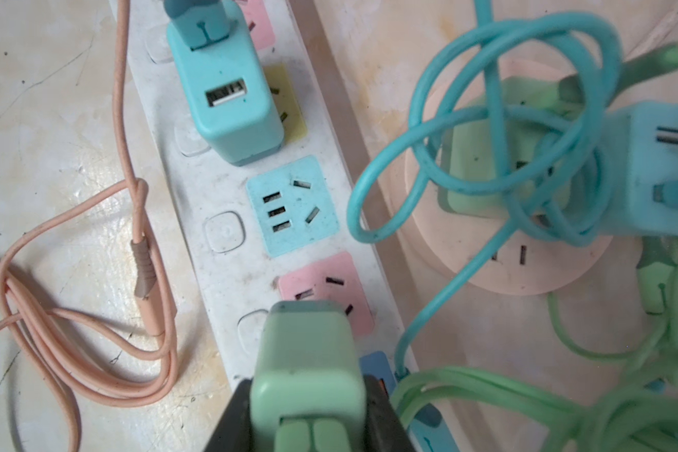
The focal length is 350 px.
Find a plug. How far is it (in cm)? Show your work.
Pixel: (656, 140)
Opposite edges: (655, 235), (656, 101)
Span in the image = sqrt((656 - 655)**2 + (235 - 101)**2) = 134 px
Physical span ~ 4.1 cm
Depth = focal length * physical span / span in the image = 350 * 4.1 / 134 = 10.7 cm
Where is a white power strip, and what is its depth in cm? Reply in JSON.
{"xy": [237, 274], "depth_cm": 14.9}
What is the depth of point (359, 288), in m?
0.15
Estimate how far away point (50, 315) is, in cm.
17.5
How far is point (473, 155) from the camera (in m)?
0.12
